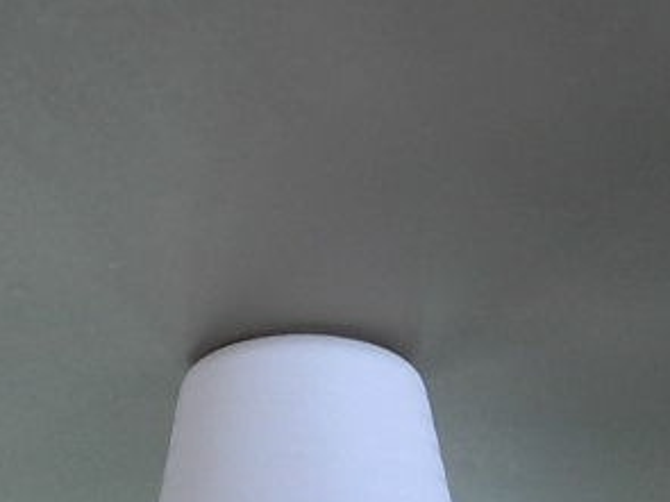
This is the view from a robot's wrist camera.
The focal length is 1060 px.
**Question:** Point (191, 325) and point (630, 26): which is further from the camera?
**Answer:** point (191, 325)

**Question:** What depth does the camera see point (80, 248) at?
**Answer:** approx. 191 mm

**Question:** Which of point (82, 157) and point (423, 35) is at the greater distance from the camera?
**Answer:** point (82, 157)

